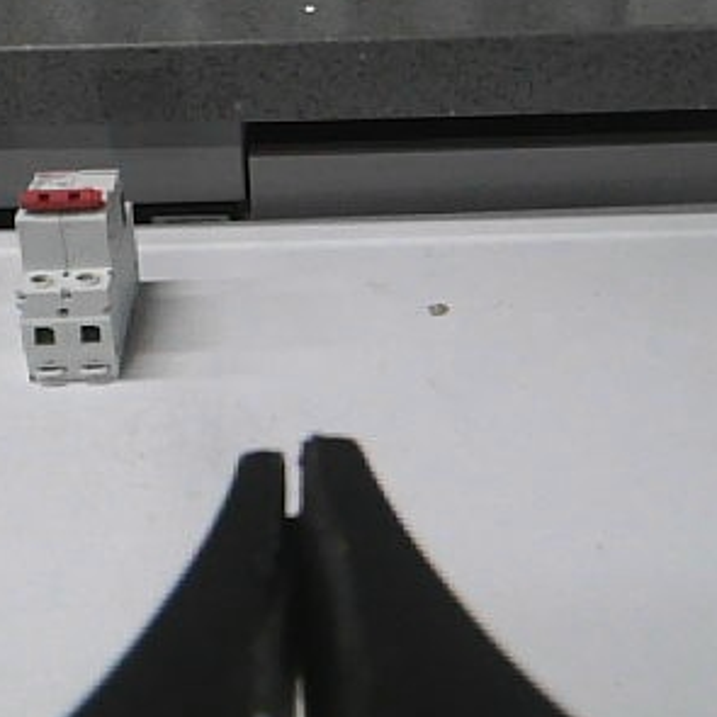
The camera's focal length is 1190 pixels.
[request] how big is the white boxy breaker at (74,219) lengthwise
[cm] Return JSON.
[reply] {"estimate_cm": 8.0}
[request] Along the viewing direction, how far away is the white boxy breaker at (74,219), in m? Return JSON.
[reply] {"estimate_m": 0.456}
